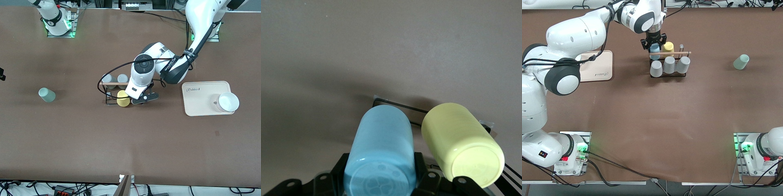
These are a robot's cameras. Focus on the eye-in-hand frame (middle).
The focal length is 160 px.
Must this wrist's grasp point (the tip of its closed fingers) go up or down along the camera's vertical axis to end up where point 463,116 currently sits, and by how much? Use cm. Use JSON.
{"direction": "up", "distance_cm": 4.2}

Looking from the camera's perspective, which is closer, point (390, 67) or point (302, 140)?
point (390, 67)

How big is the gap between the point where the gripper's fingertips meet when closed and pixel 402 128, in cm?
3.8

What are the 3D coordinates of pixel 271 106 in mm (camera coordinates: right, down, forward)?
(-230, 13, 296)

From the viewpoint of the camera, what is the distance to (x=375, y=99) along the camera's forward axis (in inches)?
11.55

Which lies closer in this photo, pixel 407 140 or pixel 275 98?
pixel 407 140

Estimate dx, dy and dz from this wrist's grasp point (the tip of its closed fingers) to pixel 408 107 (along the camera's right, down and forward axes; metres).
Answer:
(0.039, -0.047, 0.133)

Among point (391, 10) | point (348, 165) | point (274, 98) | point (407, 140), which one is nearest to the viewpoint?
point (348, 165)

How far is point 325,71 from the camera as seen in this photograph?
0.284 m

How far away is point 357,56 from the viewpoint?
0.278 meters

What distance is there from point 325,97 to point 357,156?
0.646ft

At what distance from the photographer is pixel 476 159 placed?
0.146 meters

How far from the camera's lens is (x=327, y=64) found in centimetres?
28.1

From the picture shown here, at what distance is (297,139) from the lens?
311 millimetres

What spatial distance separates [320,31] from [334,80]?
8.6cm

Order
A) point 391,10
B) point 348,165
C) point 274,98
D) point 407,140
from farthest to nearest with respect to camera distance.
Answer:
point 274,98 → point 391,10 → point 407,140 → point 348,165

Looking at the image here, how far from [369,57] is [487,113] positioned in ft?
0.813

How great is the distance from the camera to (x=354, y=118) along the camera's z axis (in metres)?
0.302

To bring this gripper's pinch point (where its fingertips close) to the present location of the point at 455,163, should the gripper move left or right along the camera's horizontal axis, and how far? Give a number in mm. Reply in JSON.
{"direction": "right", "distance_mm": 69}

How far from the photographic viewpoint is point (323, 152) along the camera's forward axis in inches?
12.46

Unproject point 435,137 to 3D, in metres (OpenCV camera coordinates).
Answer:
(0.049, 0.043, 0.179)

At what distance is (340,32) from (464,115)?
0.235 metres

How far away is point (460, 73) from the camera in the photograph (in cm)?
28.7

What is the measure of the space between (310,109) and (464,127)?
0.876 ft

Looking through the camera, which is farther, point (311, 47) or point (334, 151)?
point (334, 151)

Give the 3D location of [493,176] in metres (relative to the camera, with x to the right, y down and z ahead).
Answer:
(0.098, 0.074, 0.152)

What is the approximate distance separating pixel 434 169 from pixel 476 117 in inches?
8.85
